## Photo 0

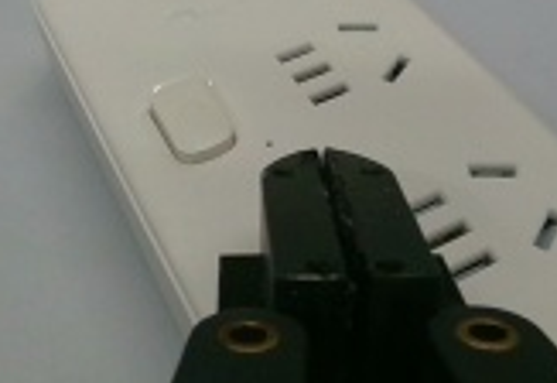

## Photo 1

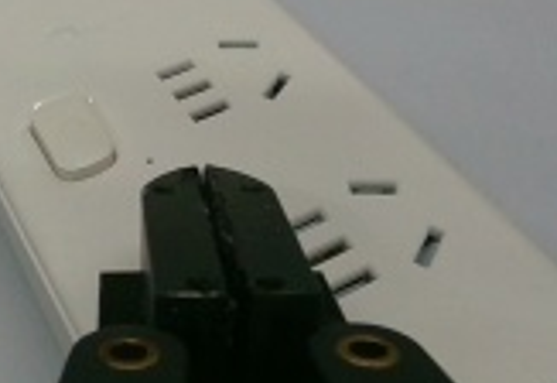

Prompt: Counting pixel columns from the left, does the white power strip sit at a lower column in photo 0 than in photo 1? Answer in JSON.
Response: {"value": "no"}

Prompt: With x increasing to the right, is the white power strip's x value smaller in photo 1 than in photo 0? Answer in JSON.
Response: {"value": "yes"}

